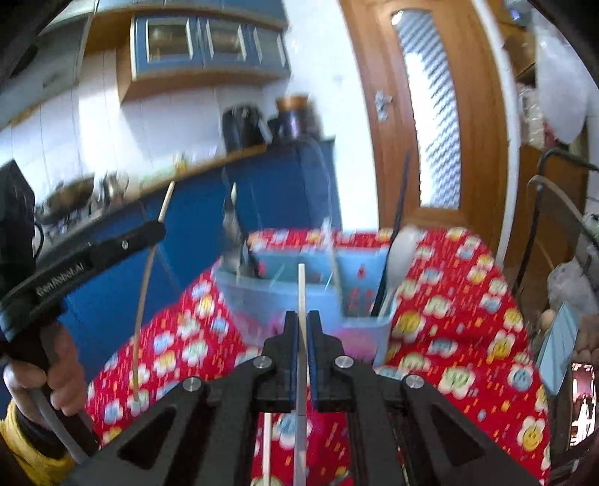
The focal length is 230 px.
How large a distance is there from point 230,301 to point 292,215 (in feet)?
3.363

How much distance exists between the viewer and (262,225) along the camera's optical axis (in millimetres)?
1060

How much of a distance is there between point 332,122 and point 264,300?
58.55 inches

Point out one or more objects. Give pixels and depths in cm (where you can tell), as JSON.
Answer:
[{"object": "white chopstick", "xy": [300, 287]}, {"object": "light blue utensil box", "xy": [289, 302], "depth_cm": 20.4}, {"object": "red smiley-flower cloth", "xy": [460, 298], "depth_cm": 26.4}, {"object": "white spoon", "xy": [402, 247], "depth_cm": 18.5}]

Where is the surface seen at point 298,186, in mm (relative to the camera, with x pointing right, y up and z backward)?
(-12, 400, -1216)

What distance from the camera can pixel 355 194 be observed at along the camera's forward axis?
152.7 cm

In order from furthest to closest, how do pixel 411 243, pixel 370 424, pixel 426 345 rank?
pixel 426 345
pixel 411 243
pixel 370 424

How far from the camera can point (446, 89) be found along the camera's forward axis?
0.799 m

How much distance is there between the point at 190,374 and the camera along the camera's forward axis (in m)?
0.245

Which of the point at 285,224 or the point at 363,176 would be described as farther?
the point at 363,176

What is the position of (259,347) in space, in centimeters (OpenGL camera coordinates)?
(-5.2, -11.0, -27.1)

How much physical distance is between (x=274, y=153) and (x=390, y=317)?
1025 millimetres

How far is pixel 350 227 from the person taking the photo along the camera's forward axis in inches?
66.64

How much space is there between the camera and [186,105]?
3.339ft

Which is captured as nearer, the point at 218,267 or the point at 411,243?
the point at 411,243

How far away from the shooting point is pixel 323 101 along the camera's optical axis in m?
1.273

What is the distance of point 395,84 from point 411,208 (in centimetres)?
79.2

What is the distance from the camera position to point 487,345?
0.199 meters
